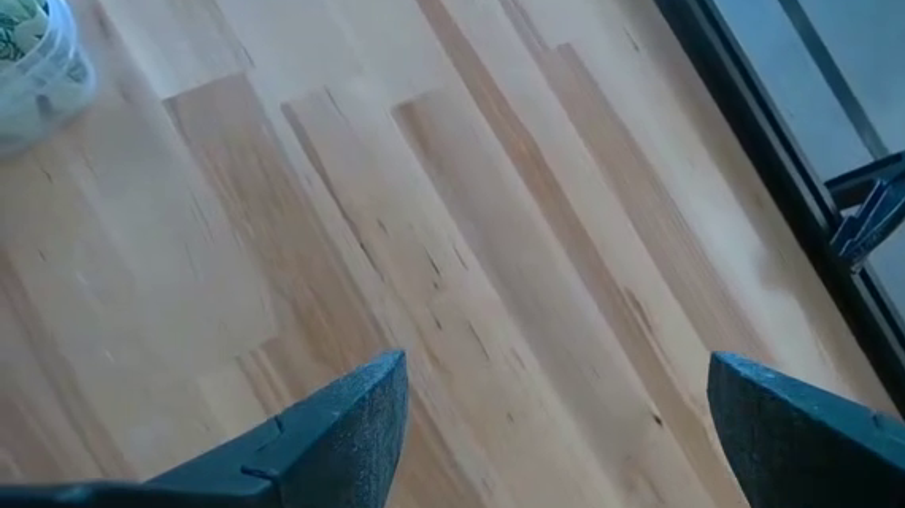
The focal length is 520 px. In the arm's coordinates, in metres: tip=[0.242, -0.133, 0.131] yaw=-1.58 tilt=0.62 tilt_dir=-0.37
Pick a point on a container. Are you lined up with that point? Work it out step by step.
Container: at (48, 73)
Going straight down, the gripper lands at: (466, 383)
Gap right in the picture ≈ -0.164 m
Gap up in the picture ≈ 0.108 m
Picture right, in the arm's axes = (cos(yaw), sin(yaw)) = (cos(-1.58), sin(-1.58)) = (-0.009, -1.000)
Picture up, in the arm's axes = (-sin(yaw), cos(yaw)) = (1.000, -0.009)
Move = gap right × picture right + gap up × picture up = -0.164 × (-0.009, -1.000) + 0.108 × (1.000, -0.009) = (0.109, 0.163) m
Target = tip + move = (0.242, -0.133) + (0.109, 0.163) = (0.351, 0.030) m
Distance to move = √(0.109² + 0.163²) = 0.196 m
Lined up (within 0.02 m)? 0.196 ≥ 0.02, so no
